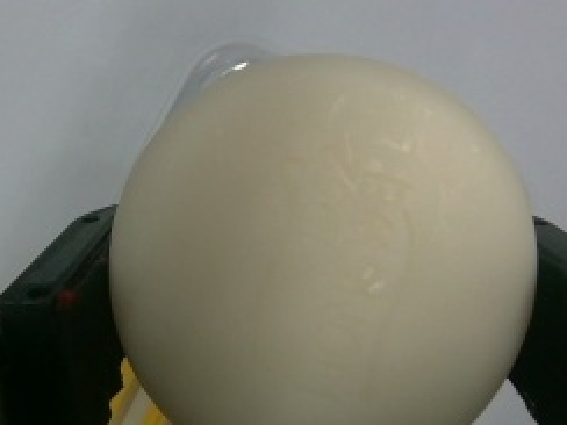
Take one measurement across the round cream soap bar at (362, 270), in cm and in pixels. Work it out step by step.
Physical span ≈ 6.5 cm
Edges: (110, 270), (535, 270)
Span in the image = 535 − 110 = 425 px
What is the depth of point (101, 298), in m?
0.079
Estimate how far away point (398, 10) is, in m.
0.198
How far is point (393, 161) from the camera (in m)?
0.069
